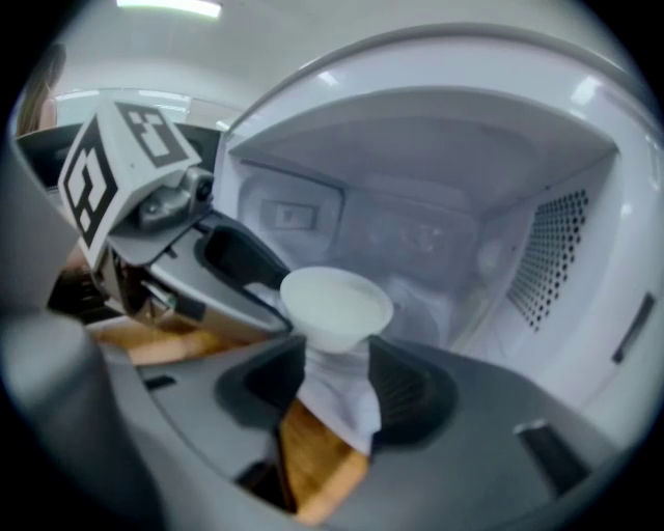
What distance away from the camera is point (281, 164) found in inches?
7.57

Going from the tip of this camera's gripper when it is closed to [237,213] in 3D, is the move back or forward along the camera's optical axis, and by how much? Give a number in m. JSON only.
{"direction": "forward", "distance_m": 0.081}

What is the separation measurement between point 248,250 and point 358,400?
166 mm

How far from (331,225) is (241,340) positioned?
31.6cm

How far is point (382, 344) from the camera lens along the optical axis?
0.271 ft

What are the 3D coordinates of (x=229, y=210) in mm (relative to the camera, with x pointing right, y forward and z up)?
(-139, 178, 67)

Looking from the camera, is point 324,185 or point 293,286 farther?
point 324,185

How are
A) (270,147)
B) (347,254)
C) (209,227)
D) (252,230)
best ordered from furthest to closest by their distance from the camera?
(347,254) > (252,230) > (270,147) > (209,227)

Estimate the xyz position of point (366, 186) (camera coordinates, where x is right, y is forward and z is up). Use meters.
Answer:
(0.060, 0.275, 0.141)

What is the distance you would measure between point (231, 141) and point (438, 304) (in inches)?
15.55

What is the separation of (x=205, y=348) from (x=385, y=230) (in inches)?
14.18

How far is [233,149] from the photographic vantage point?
13.9 centimetres

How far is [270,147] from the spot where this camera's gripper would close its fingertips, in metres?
0.18

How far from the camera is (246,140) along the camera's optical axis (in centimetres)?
11.2

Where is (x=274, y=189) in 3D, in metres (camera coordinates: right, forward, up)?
(-0.100, 0.235, 0.118)

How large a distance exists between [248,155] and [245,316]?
18.5 centimetres

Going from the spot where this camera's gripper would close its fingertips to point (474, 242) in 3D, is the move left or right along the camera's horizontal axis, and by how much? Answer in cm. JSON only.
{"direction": "right", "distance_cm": 23.6}

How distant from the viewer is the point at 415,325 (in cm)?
19.4

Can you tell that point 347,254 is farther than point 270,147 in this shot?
Yes

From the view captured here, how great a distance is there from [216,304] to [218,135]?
20.6 cm

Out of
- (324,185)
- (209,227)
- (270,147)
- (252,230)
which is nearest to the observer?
(209,227)

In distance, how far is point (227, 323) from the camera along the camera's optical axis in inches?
2.93

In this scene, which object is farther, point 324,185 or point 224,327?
point 324,185

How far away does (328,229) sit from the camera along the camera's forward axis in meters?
0.36

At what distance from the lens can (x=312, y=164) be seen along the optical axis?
186 millimetres

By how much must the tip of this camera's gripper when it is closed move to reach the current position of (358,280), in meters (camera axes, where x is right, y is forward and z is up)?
(0.029, 0.037, 0.035)

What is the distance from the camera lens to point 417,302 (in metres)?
0.25
